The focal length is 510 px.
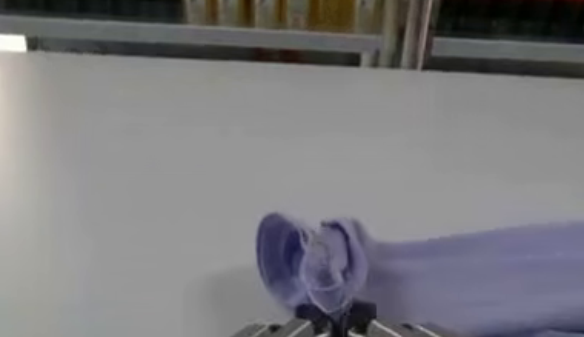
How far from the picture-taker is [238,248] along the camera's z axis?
293 millimetres

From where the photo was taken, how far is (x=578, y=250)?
29.3cm

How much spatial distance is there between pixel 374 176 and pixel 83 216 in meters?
0.202

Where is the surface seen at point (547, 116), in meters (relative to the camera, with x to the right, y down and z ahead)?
(0.260, -0.053, 0.510)

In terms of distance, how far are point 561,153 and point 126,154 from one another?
362 mm

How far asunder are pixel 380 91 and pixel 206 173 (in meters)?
0.249

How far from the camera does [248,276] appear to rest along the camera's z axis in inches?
10.64

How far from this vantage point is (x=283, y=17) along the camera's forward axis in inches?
44.27

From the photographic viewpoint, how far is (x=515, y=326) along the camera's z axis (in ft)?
0.822

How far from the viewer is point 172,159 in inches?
15.19

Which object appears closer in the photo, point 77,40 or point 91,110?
point 91,110

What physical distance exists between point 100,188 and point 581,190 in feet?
1.145

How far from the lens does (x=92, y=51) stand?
133.1 centimetres

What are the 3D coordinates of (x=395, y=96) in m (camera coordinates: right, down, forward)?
(0.109, -0.075, 0.533)

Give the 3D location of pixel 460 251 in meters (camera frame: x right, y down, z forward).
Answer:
(0.097, 0.048, 0.289)

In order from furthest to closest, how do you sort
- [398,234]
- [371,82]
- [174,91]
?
[371,82] → [174,91] → [398,234]

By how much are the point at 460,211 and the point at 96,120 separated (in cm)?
30.7

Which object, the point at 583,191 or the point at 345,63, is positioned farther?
the point at 345,63

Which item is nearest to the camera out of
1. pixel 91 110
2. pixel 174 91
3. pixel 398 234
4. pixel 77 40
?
pixel 398 234

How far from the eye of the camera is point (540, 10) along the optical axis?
44.56 inches

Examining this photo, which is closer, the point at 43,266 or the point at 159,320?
the point at 159,320

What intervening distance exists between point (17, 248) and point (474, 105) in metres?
0.433

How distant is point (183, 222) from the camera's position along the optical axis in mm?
312
